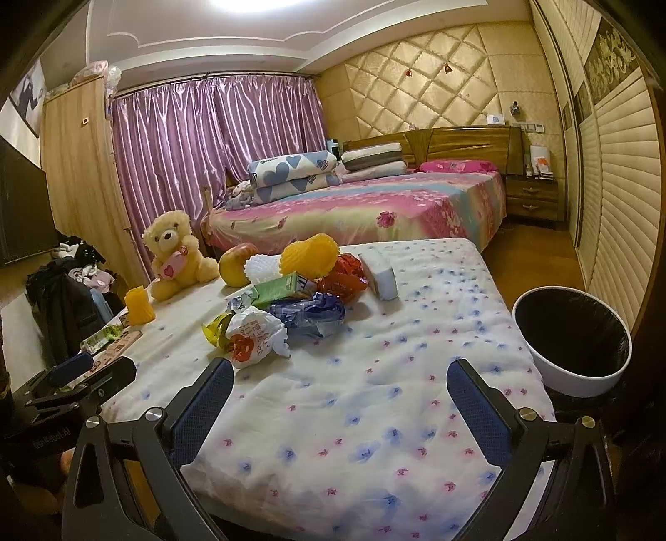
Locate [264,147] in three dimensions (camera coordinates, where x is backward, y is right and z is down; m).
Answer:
(-2.681, -0.881, -1.675)

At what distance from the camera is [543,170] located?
160.0cm

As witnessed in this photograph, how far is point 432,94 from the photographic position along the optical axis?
6.923ft

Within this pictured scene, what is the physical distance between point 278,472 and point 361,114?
3618 mm

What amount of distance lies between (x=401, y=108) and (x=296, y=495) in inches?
130.40

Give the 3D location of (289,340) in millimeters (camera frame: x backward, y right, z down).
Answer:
(-306, -60, 64)

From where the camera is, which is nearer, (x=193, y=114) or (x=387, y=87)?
(x=193, y=114)

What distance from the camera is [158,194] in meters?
1.958

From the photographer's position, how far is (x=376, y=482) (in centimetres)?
13.7

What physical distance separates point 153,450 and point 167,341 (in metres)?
0.380

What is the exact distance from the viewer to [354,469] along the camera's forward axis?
150mm

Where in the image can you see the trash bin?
(578, 345)

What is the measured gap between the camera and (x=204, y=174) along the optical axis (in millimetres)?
2262

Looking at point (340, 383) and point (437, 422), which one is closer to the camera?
point (437, 422)

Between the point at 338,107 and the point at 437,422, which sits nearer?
the point at 437,422

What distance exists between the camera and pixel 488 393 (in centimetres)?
7.5

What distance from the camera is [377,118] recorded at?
2721 mm

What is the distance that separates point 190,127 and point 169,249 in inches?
96.30
